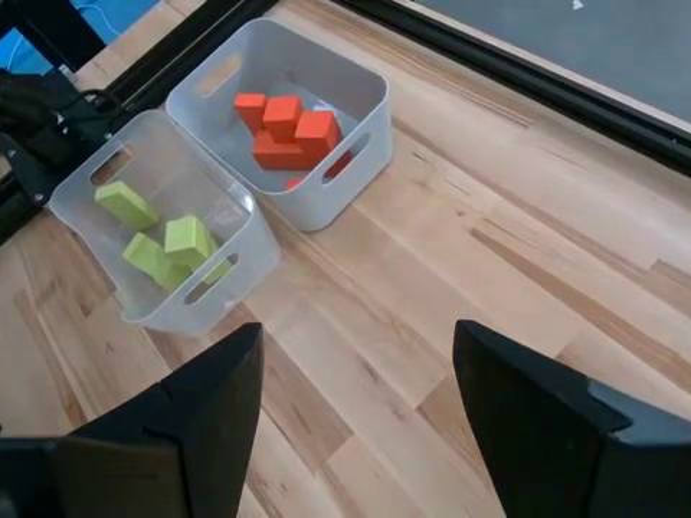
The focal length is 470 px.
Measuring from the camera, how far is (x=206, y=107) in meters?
0.48

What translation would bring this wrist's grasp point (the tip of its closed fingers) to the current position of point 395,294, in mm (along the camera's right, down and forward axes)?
(36, 11, 283)

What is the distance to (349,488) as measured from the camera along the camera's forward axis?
33.6cm

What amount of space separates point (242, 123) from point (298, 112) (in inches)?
4.47

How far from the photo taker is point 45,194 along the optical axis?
0.52m

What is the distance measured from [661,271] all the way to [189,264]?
1.220ft

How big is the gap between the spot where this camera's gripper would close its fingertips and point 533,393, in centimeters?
4.3

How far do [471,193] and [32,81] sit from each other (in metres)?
0.47

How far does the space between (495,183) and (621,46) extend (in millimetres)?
1451

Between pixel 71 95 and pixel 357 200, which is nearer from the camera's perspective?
pixel 357 200

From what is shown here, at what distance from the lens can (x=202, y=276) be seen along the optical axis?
36.0 cm

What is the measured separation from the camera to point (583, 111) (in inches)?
16.05

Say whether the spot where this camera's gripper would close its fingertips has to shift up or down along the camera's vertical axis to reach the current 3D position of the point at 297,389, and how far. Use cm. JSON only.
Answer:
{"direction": "down", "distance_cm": 8.7}

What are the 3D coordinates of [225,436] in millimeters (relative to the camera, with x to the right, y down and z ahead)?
(-20, 29, 76)

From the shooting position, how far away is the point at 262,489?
0.35m

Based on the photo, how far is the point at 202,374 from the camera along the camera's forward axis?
7.6cm

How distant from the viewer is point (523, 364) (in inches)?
3.24

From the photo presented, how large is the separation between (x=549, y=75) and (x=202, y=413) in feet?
1.49

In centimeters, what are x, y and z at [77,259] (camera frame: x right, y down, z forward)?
(-29.9, 0.1, 50.2)

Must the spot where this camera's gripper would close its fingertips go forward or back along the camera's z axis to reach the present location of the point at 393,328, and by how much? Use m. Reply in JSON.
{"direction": "forward", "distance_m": 0.270}

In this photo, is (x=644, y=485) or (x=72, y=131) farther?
(x=72, y=131)

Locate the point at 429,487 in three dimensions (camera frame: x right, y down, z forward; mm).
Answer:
(58, 158, 324)

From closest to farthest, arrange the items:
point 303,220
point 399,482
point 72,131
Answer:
1. point 399,482
2. point 303,220
3. point 72,131

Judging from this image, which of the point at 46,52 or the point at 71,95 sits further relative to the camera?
the point at 46,52

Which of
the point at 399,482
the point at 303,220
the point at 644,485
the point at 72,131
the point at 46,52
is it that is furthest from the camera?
the point at 46,52

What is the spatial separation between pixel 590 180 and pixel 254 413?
38.2 centimetres

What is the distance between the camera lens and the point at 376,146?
0.41 metres
